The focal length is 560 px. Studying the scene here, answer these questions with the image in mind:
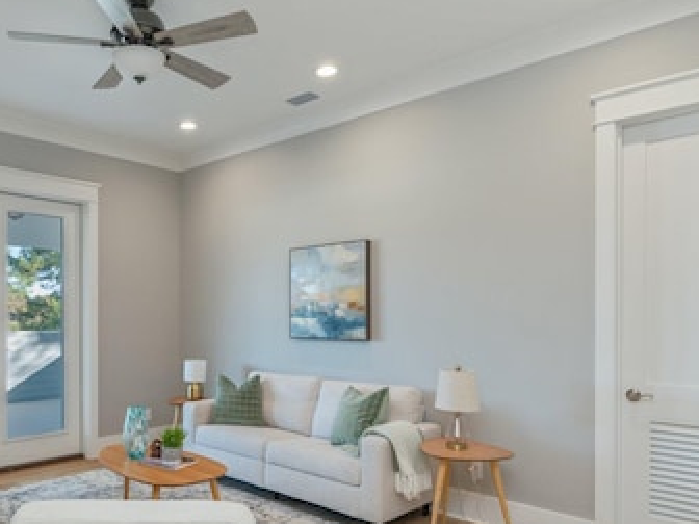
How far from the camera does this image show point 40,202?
4.60 meters

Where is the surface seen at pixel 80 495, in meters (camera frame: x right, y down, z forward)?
(-1.95, 1.69, 3.62)

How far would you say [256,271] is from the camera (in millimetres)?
5089

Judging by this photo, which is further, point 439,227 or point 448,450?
point 439,227

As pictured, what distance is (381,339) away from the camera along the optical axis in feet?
14.1

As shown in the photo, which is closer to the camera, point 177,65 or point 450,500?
point 177,65

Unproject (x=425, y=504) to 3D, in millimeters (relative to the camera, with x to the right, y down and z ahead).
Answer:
(472, 1609, 3762)

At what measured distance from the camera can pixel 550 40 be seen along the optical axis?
12.4ft

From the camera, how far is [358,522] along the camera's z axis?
3.50 meters

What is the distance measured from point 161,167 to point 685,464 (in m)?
4.76

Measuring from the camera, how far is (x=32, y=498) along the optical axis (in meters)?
3.50

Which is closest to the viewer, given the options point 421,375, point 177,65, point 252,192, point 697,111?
point 177,65

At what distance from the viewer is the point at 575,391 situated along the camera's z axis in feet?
11.6

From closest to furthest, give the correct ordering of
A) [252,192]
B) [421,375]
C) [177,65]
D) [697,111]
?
[177,65], [697,111], [421,375], [252,192]

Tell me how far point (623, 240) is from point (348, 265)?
1754mm

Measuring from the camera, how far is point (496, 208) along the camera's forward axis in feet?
12.8

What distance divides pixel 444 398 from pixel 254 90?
256 centimetres

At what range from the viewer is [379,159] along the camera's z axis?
445 cm

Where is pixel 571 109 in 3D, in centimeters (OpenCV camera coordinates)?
(119, -84, 371)

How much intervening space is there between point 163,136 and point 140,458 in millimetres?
3140

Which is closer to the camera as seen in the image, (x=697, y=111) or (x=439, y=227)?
(x=697, y=111)

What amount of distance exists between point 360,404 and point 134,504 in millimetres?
2631

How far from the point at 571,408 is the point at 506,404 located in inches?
14.1
